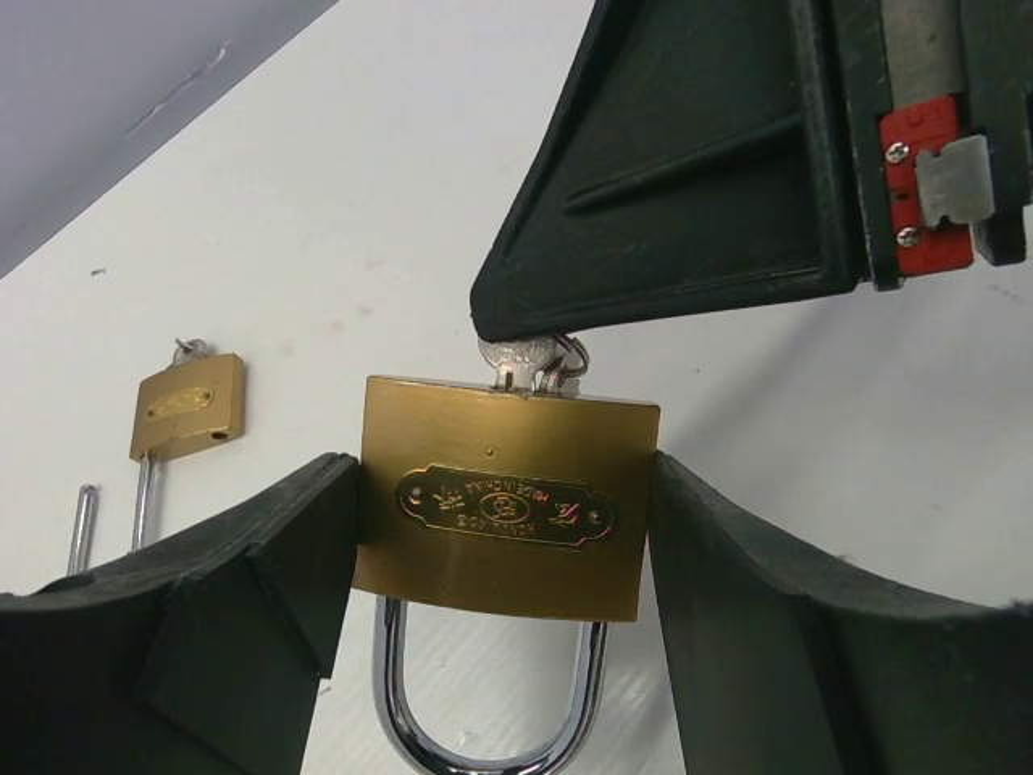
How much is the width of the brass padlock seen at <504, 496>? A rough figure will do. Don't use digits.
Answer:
six centimetres
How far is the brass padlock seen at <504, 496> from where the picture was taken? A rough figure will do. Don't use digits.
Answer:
thirteen centimetres
